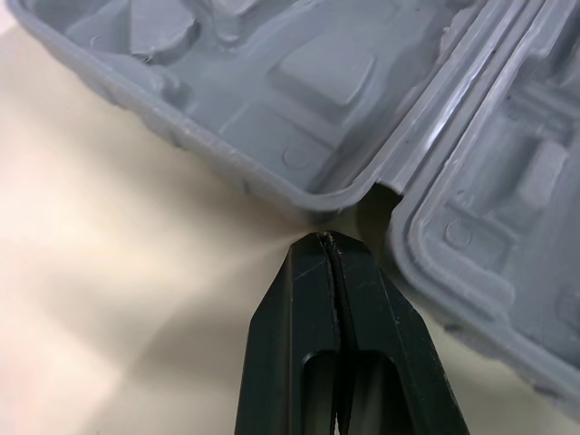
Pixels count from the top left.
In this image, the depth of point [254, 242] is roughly 9 cm.
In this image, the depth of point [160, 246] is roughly 10 cm.
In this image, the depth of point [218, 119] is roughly 10 cm.
